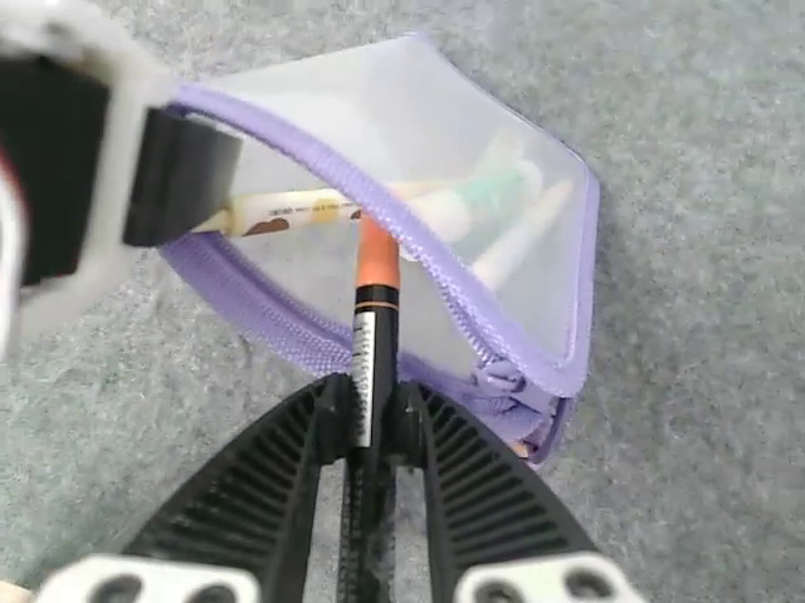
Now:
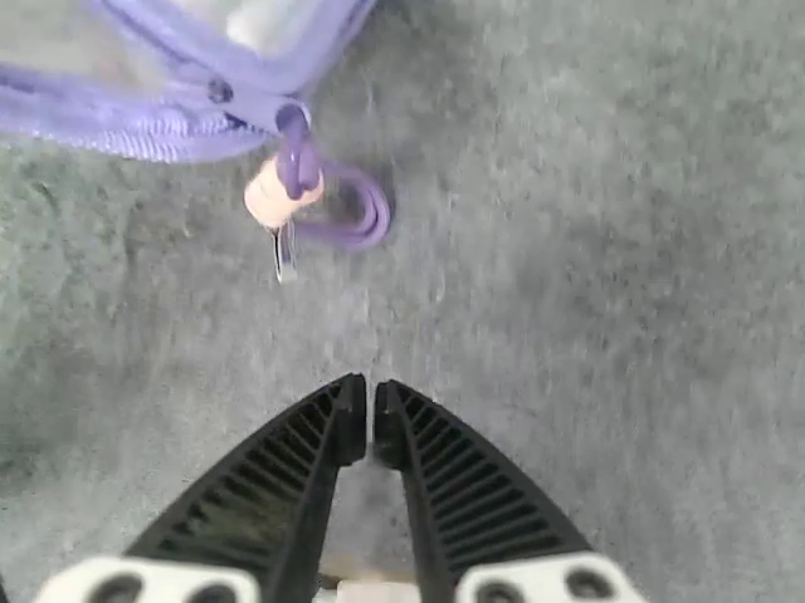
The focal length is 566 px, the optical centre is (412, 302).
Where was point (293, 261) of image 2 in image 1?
hidden
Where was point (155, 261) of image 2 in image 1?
hidden
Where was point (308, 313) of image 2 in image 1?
hidden
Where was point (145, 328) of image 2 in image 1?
hidden
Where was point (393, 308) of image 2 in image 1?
hidden
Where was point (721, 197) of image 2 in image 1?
out of view
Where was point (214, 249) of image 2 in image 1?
hidden
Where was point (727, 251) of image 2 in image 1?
out of view
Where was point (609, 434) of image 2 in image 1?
out of view
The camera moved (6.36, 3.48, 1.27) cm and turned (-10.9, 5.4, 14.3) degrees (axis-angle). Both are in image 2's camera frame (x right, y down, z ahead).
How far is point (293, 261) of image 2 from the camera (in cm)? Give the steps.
In image 1: hidden, so can't triangulate
Depth ≈ 26.2 cm
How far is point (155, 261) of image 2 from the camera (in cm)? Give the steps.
In image 1: hidden, so can't triangulate
Depth ≈ 26.2 cm
